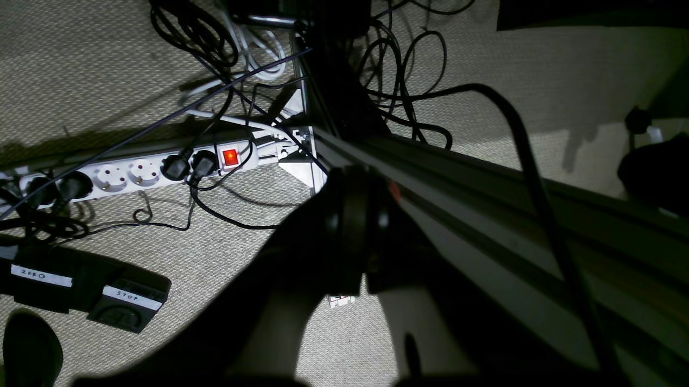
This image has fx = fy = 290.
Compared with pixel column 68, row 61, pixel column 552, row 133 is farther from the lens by 35cm.
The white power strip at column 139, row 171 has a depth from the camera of 43cm.
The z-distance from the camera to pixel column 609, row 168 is 88cm.
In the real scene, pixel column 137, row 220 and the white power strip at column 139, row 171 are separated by 13cm, point to point.
